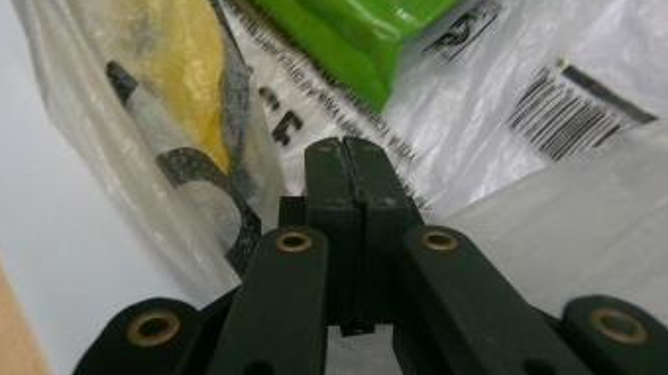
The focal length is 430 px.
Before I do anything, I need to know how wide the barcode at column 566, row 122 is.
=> 2.1 cm.
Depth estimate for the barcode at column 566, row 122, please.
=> 10.9 cm.
